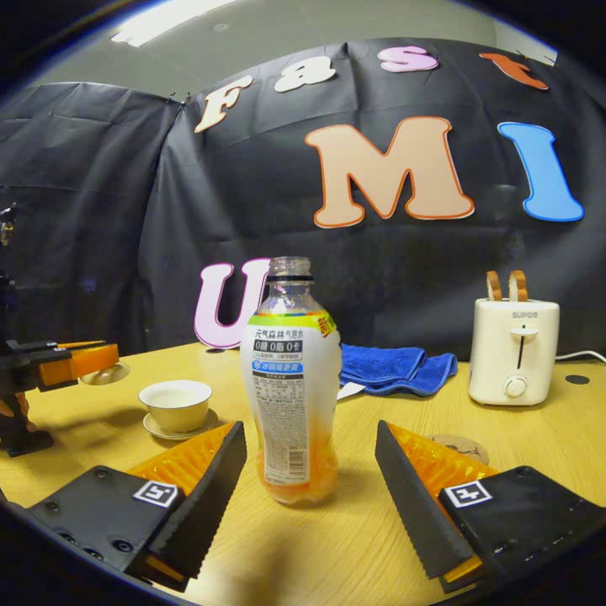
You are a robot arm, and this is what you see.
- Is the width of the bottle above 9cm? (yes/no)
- No
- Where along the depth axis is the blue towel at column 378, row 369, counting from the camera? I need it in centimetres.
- From the viewpoint of this photo, the blue towel at column 378, row 369 is 48.2cm away.
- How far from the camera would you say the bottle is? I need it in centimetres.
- The bottle sits 14.6cm from the camera.
